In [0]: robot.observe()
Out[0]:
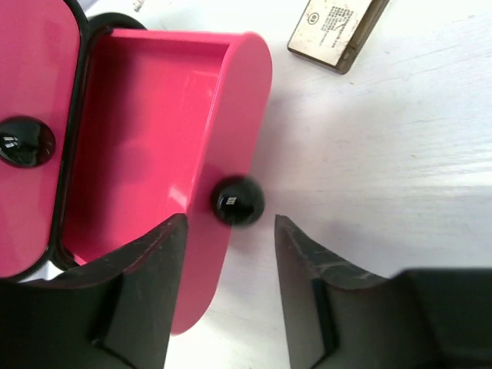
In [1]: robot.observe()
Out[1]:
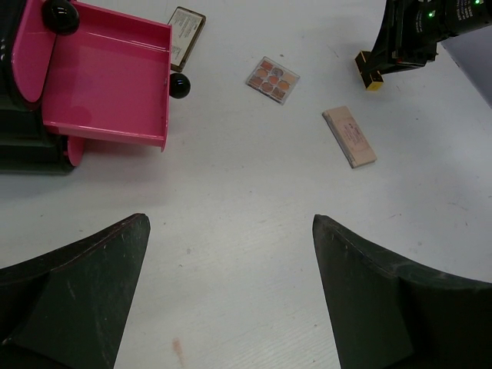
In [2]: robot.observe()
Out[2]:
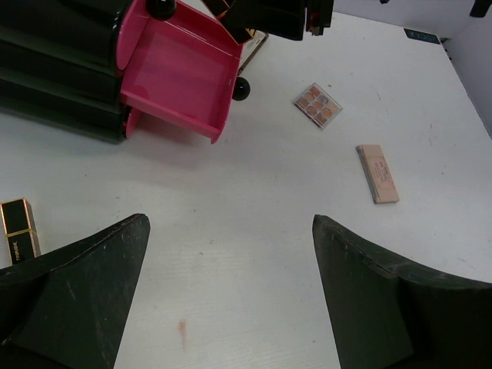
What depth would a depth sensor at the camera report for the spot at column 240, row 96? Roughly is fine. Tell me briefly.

It's 390 mm away.

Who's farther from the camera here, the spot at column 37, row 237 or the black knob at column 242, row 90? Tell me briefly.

The black knob at column 242, row 90 is farther.

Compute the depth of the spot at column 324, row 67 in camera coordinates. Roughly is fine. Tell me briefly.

Estimated at 580 mm.

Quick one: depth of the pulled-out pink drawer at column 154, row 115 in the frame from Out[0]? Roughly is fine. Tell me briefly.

225 mm, roughly.

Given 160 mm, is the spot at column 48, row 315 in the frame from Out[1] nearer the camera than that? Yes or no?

yes

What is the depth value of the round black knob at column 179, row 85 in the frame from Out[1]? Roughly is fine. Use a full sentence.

The camera is 354 mm from the round black knob at column 179, row 85 in the frame from Out[1].

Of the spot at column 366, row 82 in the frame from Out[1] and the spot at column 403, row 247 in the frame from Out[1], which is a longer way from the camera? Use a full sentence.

My answer is the spot at column 366, row 82 in the frame from Out[1].

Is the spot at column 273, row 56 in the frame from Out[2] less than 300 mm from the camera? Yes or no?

no

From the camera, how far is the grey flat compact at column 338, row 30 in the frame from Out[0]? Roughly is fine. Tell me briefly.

Around 205 mm.

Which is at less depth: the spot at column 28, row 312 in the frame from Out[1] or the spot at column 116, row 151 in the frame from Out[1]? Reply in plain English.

the spot at column 28, row 312 in the frame from Out[1]

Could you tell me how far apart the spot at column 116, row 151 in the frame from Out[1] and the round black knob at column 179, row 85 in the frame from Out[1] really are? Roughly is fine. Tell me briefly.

About 124 mm.

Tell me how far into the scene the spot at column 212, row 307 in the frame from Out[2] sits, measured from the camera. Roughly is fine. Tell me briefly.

I'd say 351 mm.

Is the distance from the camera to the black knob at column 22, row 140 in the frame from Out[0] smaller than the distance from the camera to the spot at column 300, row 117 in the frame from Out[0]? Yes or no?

yes

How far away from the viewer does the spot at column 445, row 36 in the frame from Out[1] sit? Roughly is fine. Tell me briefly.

405 mm or so.

